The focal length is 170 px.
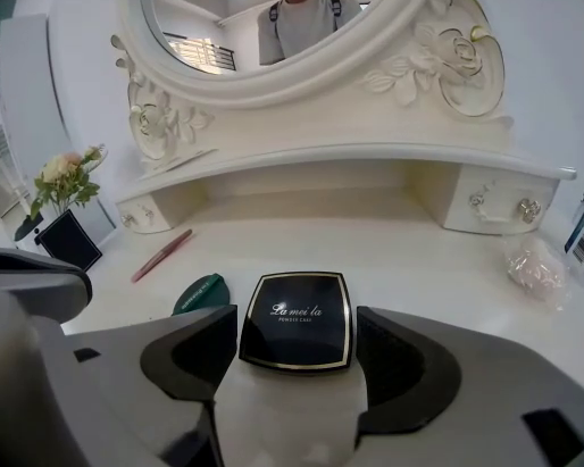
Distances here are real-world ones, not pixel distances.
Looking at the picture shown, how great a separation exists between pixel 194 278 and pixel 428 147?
0.242m

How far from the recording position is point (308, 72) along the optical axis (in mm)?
156

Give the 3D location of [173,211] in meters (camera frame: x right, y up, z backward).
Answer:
(-0.205, 0.035, -0.264)

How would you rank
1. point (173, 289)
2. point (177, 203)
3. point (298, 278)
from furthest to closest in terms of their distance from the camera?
1. point (177, 203)
2. point (173, 289)
3. point (298, 278)

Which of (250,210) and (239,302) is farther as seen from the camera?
(250,210)

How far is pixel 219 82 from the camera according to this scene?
0.181 meters

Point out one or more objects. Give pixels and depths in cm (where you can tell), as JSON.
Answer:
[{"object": "black square compact", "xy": [295, 317], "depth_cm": 9.9}, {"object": "raised drawer shelf", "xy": [492, 203]}, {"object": "pale puff", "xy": [535, 268]}, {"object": "pink pencil", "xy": [163, 253], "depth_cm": 20.3}]

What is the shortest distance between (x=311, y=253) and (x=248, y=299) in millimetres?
71

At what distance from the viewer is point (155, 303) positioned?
0.483ft

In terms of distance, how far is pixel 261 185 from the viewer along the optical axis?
288 mm

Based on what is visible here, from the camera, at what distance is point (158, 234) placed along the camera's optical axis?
26.2cm

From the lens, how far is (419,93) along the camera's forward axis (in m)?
0.145

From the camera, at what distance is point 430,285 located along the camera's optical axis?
0.109m

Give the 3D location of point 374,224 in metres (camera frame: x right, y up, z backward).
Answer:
(0.091, 0.009, -0.178)

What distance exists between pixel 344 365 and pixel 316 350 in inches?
0.65

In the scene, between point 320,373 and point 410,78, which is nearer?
point 320,373

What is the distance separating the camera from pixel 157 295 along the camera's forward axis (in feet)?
0.510

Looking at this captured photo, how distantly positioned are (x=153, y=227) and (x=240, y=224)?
0.173 metres
